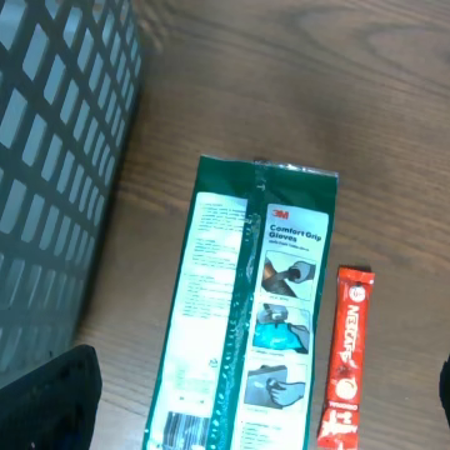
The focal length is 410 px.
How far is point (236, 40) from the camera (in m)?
0.45
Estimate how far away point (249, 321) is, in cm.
35.8
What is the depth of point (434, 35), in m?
0.46
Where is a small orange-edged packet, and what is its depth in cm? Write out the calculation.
Location: (338, 433)
Edges: (330, 357), (362, 361)
Apparent size = √((362 − 330)² + (361 − 357)²) = 32 px
Real size ≈ 2.9 cm
Distance = focal length × real size / apparent size = 410 × 2.9 / 32 = 37.2 cm
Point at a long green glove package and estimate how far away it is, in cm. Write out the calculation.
Location: (233, 391)
Edges: (173, 301), (316, 318)
Apparent size = √((316 − 173)² + (318 − 301)²) = 144 px
Real size ≈ 12.9 cm
Distance = focal length × real size / apparent size = 410 × 12.9 / 144 = 36.7 cm
